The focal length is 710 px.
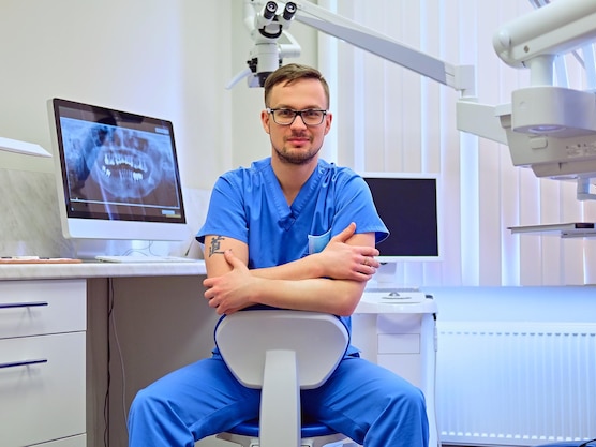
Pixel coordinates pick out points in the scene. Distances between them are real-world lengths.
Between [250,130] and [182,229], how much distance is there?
0.91 metres

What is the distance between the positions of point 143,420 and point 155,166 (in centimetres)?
115

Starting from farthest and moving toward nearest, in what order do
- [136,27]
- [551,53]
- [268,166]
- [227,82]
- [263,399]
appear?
1. [227,82]
2. [136,27]
3. [268,166]
4. [263,399]
5. [551,53]

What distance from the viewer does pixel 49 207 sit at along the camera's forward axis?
84.4 inches

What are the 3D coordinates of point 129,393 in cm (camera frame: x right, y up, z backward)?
(-60, -61, -254)

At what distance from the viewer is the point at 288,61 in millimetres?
3144

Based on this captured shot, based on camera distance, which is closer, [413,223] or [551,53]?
[551,53]

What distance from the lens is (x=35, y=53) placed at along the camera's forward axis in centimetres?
213

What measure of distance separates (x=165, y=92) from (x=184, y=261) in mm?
861

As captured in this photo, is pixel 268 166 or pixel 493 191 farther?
pixel 493 191

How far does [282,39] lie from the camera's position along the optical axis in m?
3.08

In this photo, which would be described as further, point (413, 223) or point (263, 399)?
point (413, 223)

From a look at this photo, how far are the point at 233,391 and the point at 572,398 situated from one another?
1.75m

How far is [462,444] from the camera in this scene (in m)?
2.86

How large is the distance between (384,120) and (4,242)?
5.42 ft

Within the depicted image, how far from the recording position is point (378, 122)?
3.03m

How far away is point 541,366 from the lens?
276 centimetres

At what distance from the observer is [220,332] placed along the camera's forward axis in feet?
4.59

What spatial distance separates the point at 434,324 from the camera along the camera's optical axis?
2.23 metres

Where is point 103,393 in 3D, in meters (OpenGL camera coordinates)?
(-0.68, -0.59, -2.48)

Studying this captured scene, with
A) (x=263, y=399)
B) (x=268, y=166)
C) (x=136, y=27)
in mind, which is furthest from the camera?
(x=136, y=27)

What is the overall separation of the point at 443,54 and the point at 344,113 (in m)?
0.48

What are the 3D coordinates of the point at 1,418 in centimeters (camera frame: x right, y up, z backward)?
(-63, -42, -152)
